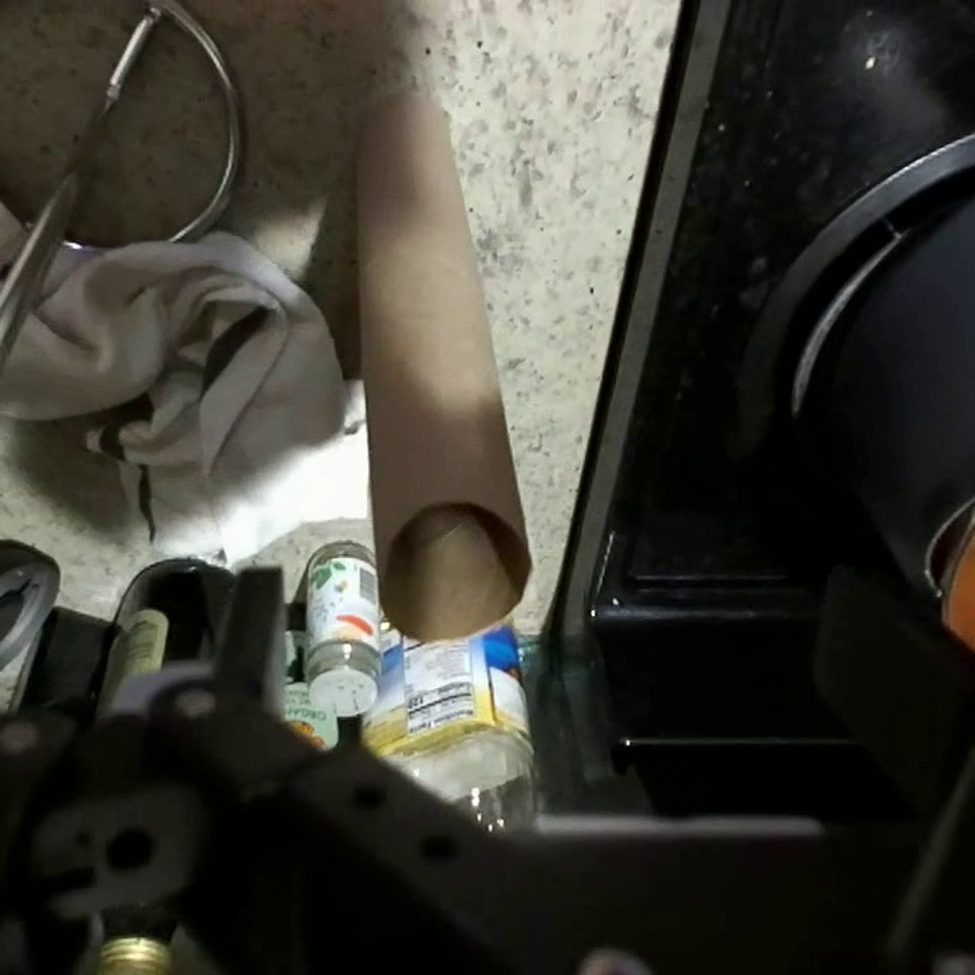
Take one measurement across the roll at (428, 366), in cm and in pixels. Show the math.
Physical size ≈ 4.0 cm
Edges: (363, 373), (495, 360)
Apparent size = √((495 - 363)² + (373 - 360)²) = 133 px
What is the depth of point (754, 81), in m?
0.402
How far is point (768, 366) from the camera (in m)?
0.494
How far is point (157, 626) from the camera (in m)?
0.571
